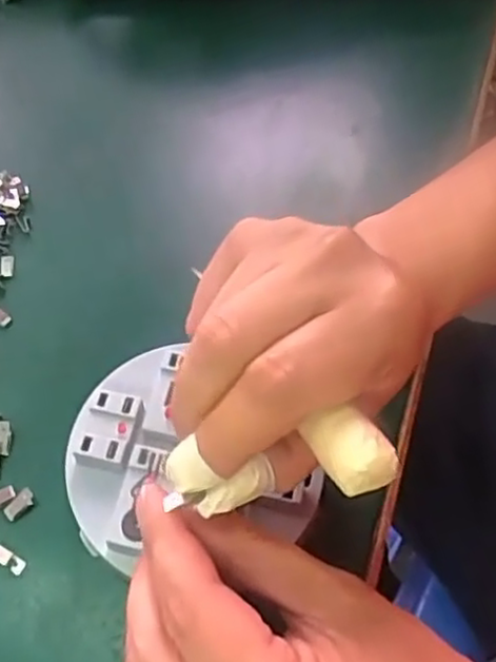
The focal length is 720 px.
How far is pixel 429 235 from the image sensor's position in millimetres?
296

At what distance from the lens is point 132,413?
0.30 m

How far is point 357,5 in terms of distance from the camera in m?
0.50

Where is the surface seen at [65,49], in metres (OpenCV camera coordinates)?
(-0.133, -0.206, 0.503)

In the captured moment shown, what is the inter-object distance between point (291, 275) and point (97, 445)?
12.1 cm

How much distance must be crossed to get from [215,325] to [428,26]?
40.9 centimetres

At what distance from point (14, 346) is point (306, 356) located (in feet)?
0.62

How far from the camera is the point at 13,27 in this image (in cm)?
51.2

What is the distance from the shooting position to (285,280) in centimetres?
22.3

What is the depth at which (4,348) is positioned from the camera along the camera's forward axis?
34.7 centimetres

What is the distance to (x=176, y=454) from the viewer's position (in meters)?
0.23

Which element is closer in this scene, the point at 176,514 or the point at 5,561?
the point at 176,514

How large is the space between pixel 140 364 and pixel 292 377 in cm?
13.2

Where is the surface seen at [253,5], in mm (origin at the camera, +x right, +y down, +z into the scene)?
(4, -228, 488)

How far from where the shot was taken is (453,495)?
49.1 centimetres

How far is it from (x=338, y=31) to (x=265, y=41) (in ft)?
0.18

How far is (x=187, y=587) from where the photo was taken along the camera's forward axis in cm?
21.2

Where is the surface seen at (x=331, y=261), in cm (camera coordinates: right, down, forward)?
(2.5, -2.2, 22.6)

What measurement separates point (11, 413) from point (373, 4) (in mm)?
379
